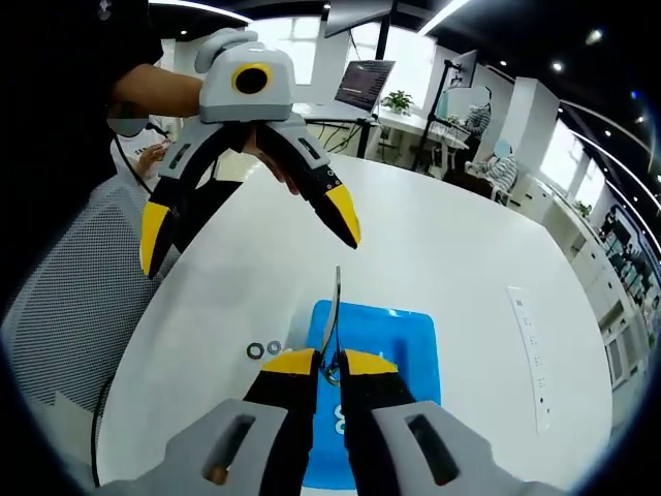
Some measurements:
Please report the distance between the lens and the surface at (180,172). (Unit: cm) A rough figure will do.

About 12 centimetres

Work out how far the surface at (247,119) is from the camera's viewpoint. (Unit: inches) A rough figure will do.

About 6 inches

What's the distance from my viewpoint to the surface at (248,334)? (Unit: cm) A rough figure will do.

About 21 centimetres

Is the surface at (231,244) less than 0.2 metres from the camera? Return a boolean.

False

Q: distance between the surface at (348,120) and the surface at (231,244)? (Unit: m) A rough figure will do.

About 0.58 metres

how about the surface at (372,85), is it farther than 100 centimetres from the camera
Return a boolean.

False

